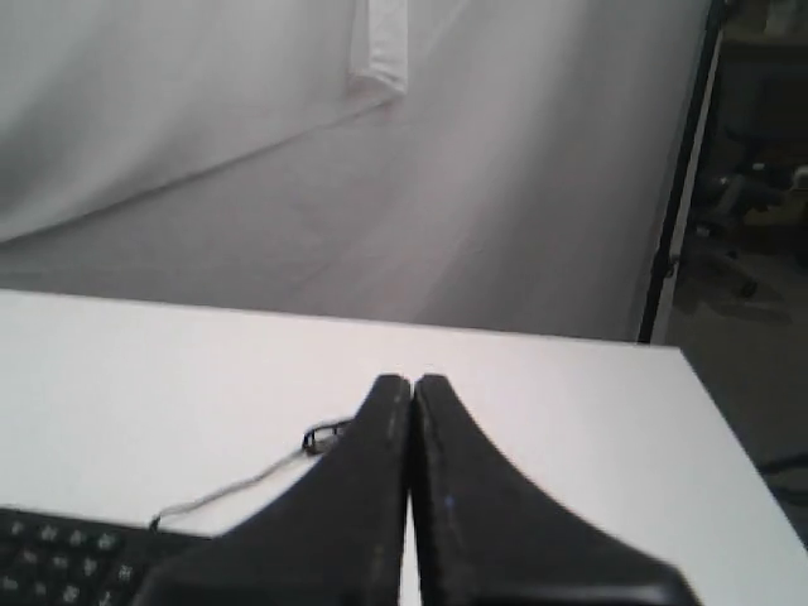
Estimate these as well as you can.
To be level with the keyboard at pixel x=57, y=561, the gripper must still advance 20.7 cm.
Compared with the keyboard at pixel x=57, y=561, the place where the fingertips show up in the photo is higher.
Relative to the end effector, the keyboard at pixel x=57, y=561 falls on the left.
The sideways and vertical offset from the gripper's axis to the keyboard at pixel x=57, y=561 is 21.5 cm to the left and 22.9 cm down.
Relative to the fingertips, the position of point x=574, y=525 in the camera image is lower.
